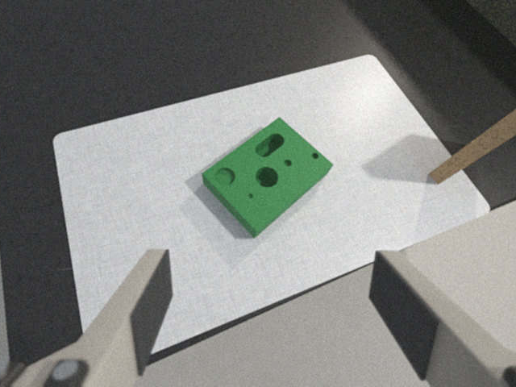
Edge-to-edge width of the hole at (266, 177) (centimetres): 3
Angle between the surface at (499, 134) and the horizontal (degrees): 90
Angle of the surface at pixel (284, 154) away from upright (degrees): 90
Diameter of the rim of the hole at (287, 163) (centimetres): 1
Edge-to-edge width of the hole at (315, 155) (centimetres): 1
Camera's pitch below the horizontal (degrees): 65
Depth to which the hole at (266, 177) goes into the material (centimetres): 3
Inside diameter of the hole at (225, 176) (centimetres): 3
